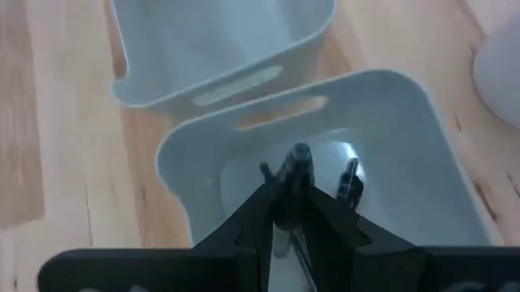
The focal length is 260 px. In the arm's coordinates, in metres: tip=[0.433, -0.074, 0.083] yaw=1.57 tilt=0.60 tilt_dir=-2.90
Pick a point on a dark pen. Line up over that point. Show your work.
Dark pen: at (294, 175)
Where the gripper would land: (286, 192)
Offset right in the picture ≈ 0.005 m
Offset up in the picture ≈ 0.004 m
Picture right, in the arm's axes = (cos(yaw), sin(yaw)) = (cos(1.57), sin(1.57)) = (0.001, 1.000)
Picture up, in the arm's axes = (-sin(yaw), cos(yaw)) = (-1.000, 0.001)
Move = offset right * picture right + offset up * picture up = 0.005 * (0.001, 1.000) + 0.004 * (-1.000, 0.001) = (-0.004, 0.005) m
New position = tip + move = (0.433, -0.074) + (-0.004, 0.005) = (0.429, -0.069) m
Distance to move = sqrt((-0.004)^2 + 0.005^2) = 0.006 m
Already lined up (within 0.02 m)? 0.006 < 0.02, so yes
